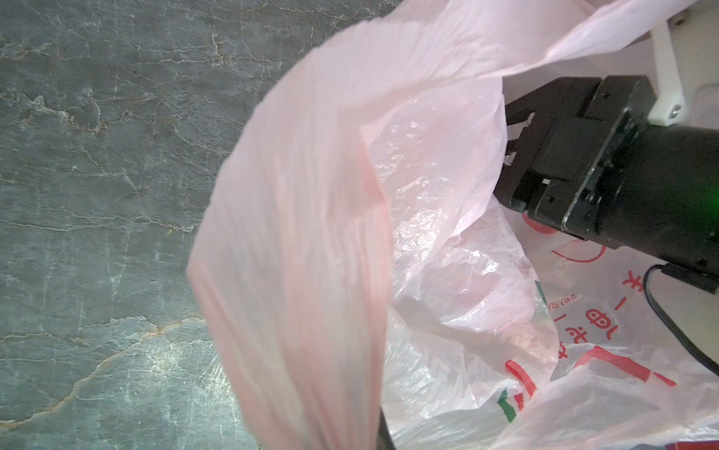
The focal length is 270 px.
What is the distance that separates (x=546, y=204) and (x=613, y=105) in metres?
0.044

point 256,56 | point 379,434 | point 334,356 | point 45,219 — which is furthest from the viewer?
point 256,56

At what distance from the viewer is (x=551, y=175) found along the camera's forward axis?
0.130 m

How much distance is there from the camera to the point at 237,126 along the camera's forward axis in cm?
20.0

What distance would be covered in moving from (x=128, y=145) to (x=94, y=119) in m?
0.024

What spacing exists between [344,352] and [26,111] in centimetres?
23.2

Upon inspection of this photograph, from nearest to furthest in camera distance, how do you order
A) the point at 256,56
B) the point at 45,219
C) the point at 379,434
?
the point at 379,434 < the point at 45,219 < the point at 256,56

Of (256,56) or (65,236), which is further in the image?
(256,56)

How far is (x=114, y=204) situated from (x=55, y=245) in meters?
0.038

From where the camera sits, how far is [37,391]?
156 millimetres

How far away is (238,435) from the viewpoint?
19.3 centimetres

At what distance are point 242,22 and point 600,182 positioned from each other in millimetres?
248

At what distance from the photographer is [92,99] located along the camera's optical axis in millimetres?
169

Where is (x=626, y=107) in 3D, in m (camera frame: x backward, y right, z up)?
(-0.114, 0.108, 0.045)

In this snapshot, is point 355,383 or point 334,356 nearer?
point 355,383

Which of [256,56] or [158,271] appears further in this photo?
[256,56]

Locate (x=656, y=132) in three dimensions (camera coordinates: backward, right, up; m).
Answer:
(-0.121, 0.127, 0.037)

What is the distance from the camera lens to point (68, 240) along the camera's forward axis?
0.163 meters

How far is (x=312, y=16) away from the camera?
0.223 metres

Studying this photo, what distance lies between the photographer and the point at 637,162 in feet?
0.402

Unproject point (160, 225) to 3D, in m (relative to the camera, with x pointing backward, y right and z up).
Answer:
(-0.180, -0.136, 0.000)

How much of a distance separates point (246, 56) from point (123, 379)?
225 mm

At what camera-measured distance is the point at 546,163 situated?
0.428 ft
